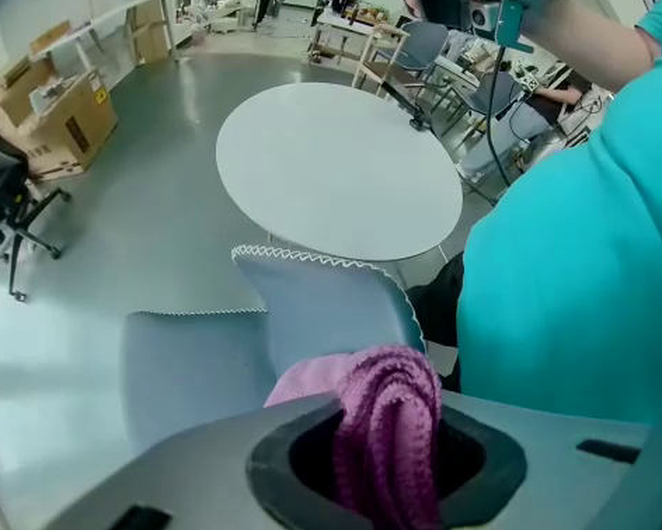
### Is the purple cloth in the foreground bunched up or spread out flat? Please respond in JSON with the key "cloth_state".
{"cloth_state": "bunched up"}

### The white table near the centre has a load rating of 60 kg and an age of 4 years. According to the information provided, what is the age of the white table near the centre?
The white table is 4 years old.

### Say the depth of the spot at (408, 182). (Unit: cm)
40.1

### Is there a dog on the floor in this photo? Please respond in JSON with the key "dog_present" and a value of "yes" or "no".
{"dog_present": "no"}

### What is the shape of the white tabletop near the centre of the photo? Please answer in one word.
Round

